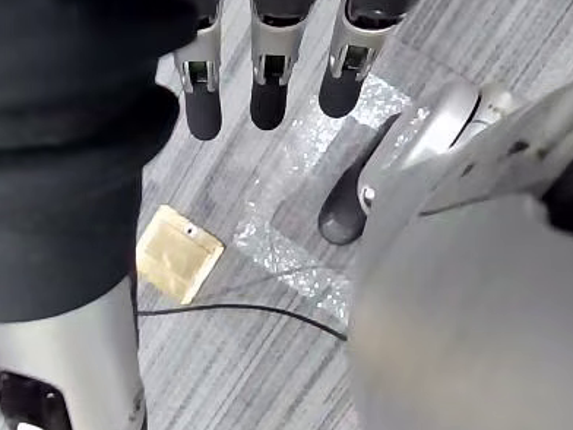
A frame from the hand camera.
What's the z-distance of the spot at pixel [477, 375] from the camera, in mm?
approximately 123 millimetres
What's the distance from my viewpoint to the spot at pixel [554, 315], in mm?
approximately 108 millimetres
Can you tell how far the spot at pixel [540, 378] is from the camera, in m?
approximately 0.104 metres
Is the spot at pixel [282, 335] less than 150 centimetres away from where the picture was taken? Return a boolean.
true
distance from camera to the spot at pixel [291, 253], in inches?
approximately 26.1 inches
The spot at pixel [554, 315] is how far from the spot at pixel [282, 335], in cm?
approximately 58.6 centimetres
